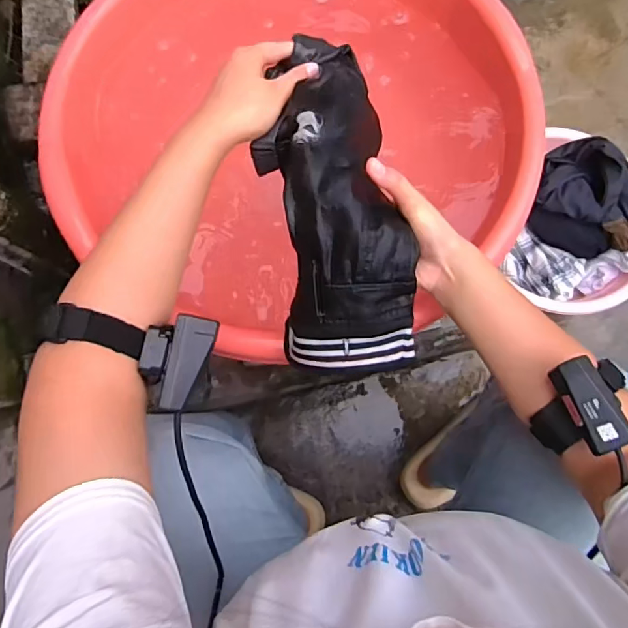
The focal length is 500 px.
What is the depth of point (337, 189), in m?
0.40
